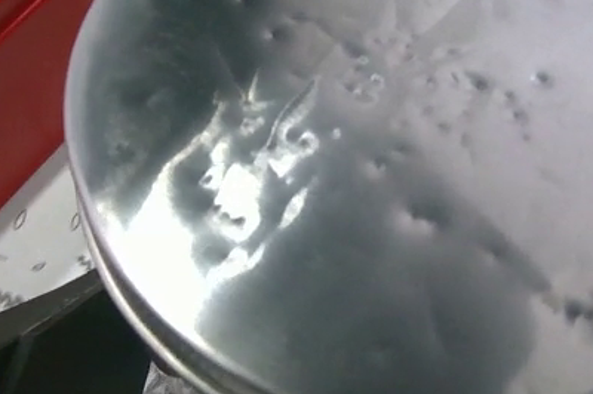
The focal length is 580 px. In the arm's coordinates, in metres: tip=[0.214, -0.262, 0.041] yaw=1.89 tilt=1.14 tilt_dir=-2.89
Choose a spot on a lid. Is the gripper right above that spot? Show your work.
Lid: pixel (408, 171)
Going straight down, the gripper lands at: (343, 262)
Offset right in the picture ~ -0.002 m
Offset up in the picture ~ 0.000 m
Picture right, in the arm's axes = (cos(yaw), sin(yaw)) = (cos(1.89), sin(1.89)) = (-0.314, 0.949)
Picture up, in the arm's axes = (-sin(yaw), cos(yaw)) = (-0.949, -0.314)
Move = offset right * picture right + offset up * picture up = -0.002 * (-0.314, 0.949) + 0.000 * (-0.949, -0.314) = (0.001, -0.002) m
Target = tip + move = (0.214, -0.262) + (0.001, -0.002) = (0.215, -0.264) m
Distance to move = sqrt(0.001**2 + (-0.002)**2) = 0.002 m
Lined up (within 0.02 m)? 0.002 < 0.02, so yes
